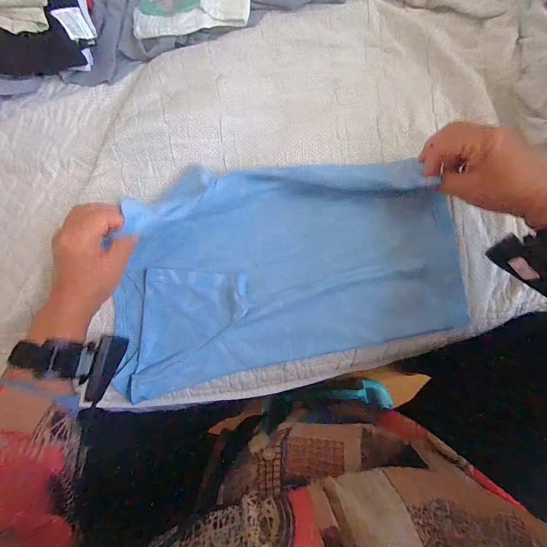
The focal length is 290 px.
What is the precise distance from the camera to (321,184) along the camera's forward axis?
14.70 inches

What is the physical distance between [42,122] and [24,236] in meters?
0.16

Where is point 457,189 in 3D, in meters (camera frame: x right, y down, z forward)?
(0.185, -0.084, 0.294)

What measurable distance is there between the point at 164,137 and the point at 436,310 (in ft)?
1.36

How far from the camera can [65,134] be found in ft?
1.35

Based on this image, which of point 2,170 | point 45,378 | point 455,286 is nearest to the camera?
point 45,378

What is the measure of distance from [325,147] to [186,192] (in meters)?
0.20

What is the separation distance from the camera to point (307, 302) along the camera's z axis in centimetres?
36.4

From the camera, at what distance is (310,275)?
0.37 meters

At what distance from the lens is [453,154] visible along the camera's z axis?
28.4 cm

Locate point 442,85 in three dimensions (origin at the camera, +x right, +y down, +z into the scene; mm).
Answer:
(218, -243, 378)

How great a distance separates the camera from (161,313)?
0.38 m

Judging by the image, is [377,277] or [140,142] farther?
[140,142]

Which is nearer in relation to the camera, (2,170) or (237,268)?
(237,268)

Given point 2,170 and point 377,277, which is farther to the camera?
point 2,170

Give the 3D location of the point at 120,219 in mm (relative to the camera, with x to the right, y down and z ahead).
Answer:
(-161, -57, 310)

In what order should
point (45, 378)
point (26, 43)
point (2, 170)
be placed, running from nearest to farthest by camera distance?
point (45, 378) < point (26, 43) < point (2, 170)

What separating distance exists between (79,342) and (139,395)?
0.374 feet

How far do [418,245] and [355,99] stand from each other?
0.706 ft

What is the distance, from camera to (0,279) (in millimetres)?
421

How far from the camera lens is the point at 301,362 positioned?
37.2 centimetres

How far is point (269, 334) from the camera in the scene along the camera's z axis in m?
0.37

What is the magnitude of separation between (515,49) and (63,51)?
1.918ft
